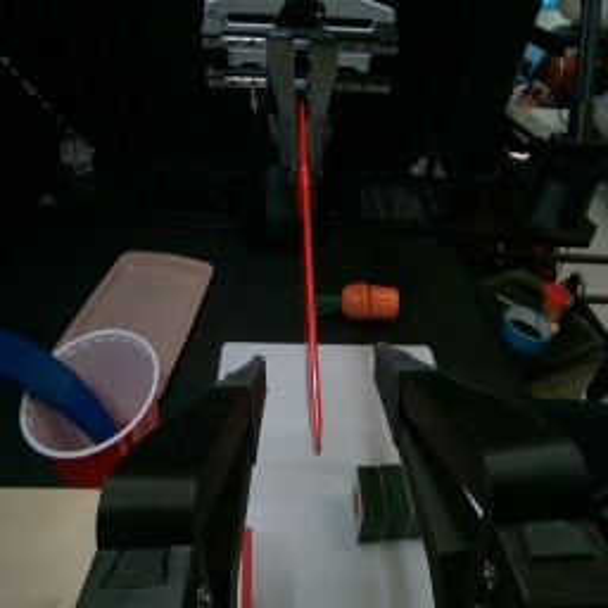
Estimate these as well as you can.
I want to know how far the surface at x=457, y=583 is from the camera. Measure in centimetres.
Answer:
10.4
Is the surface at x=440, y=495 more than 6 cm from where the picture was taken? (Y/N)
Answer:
Y
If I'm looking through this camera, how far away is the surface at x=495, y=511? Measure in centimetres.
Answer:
8.2
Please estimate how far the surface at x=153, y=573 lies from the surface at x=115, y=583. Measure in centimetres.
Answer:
0.7
